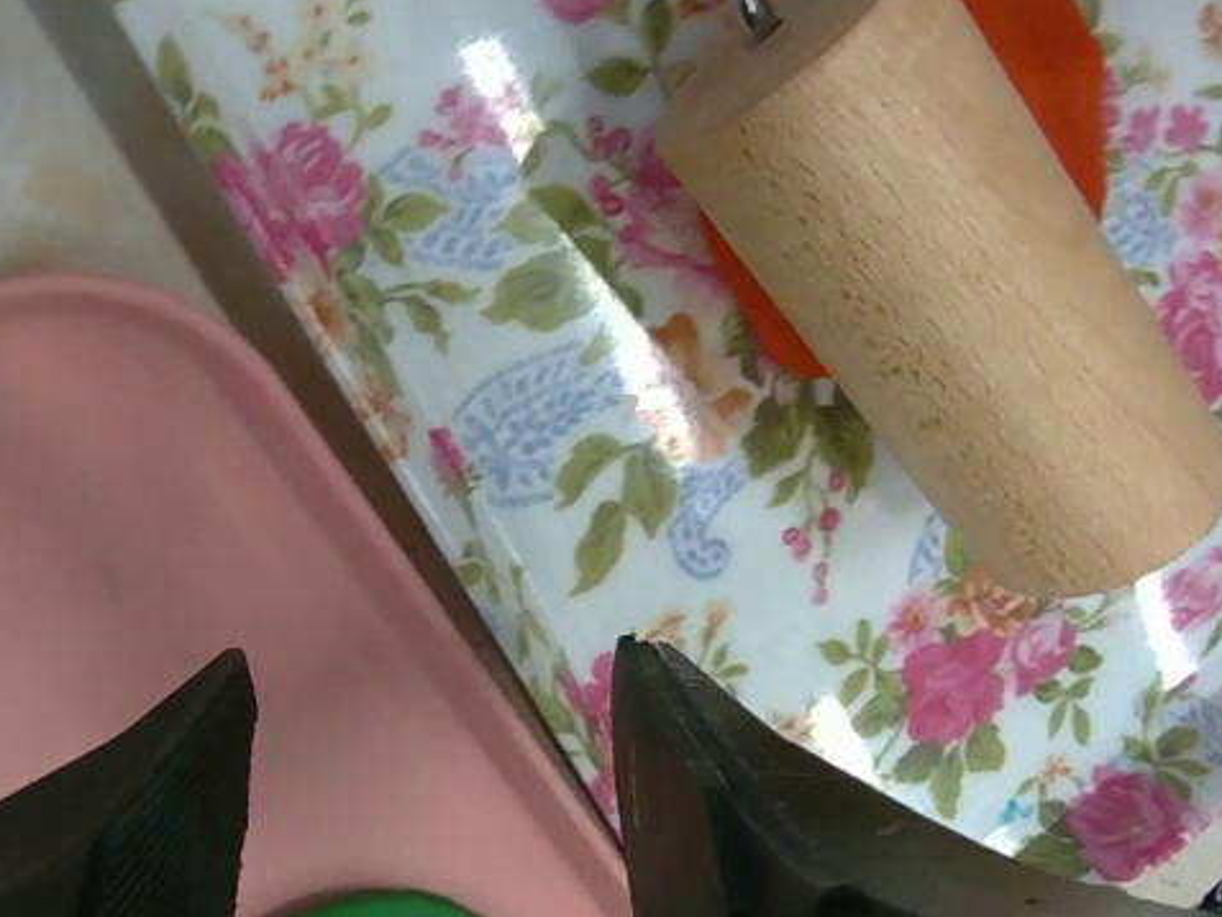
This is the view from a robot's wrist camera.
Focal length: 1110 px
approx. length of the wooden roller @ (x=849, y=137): 0.095 meters
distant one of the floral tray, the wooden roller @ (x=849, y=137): the floral tray
